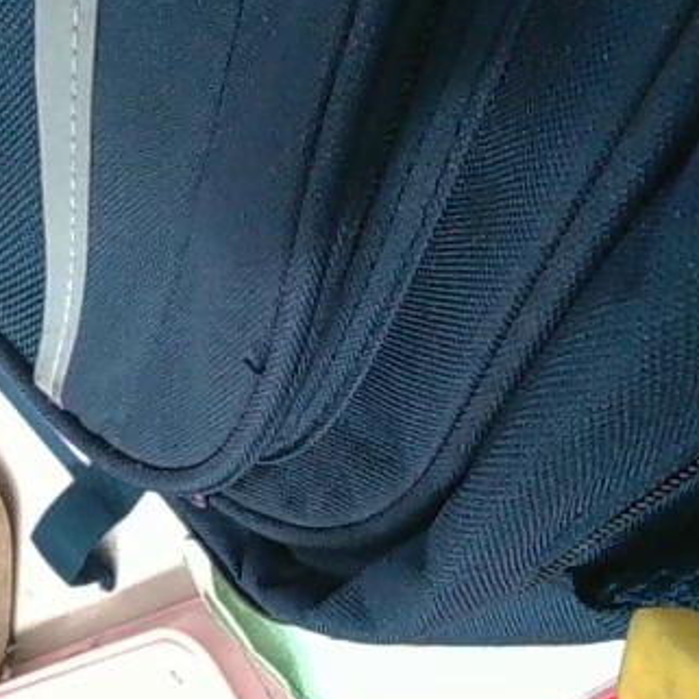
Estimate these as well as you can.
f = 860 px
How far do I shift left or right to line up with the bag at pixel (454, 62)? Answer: Right by 0.7 in
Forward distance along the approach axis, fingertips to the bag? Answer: 1.7 in
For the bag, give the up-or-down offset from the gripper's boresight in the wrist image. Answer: Up by 2.2 in
